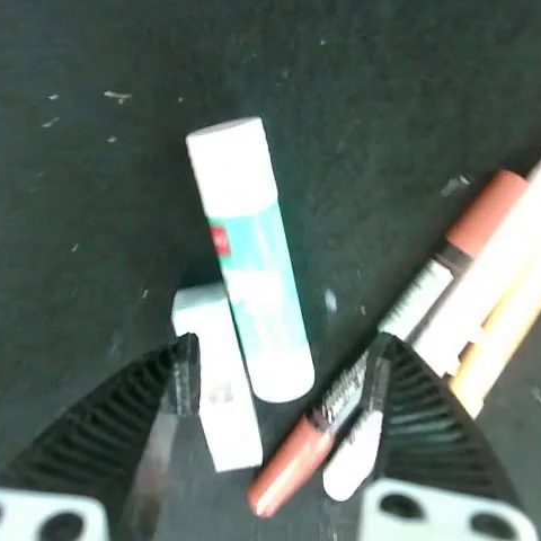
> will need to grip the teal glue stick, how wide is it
approximately 0.8 inches
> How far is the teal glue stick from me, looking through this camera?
approximately 5.3 inches
